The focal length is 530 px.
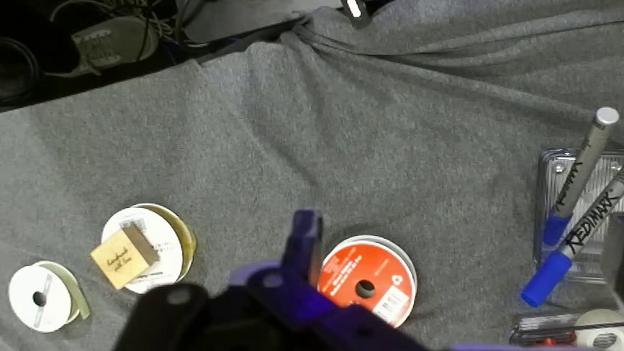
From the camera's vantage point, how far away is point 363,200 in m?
0.541

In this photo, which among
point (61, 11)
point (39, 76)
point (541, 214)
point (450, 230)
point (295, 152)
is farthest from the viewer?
point (61, 11)

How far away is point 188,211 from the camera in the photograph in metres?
0.602

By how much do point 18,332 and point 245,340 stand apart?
0.705 m

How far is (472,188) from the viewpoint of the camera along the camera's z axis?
50.6 centimetres

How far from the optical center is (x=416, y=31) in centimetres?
47.6

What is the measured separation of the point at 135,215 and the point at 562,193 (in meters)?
0.442

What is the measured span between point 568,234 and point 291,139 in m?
0.284

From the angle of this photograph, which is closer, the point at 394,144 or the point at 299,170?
the point at 394,144

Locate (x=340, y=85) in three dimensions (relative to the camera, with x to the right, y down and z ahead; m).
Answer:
(0.029, -0.090, 0.527)

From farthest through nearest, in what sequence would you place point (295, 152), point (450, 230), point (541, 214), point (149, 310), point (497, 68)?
1. point (295, 152)
2. point (450, 230)
3. point (497, 68)
4. point (541, 214)
5. point (149, 310)

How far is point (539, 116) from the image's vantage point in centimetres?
47.6

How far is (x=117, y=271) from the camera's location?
59.9cm

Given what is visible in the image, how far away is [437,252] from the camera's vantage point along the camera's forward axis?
528 mm

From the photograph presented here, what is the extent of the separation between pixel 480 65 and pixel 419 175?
0.399 feet

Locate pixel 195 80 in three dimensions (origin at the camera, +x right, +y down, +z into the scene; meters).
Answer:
(-0.122, -0.100, 0.577)

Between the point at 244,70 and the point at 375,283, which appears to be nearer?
the point at 375,283

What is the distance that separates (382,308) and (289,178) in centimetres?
16.5

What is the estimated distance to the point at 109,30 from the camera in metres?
1.428

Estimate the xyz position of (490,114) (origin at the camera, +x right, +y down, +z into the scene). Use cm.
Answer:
(17.0, -5.9, 48.8)

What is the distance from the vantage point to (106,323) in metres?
0.661

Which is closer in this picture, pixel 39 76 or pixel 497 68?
pixel 497 68

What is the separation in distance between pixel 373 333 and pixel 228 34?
0.515 m
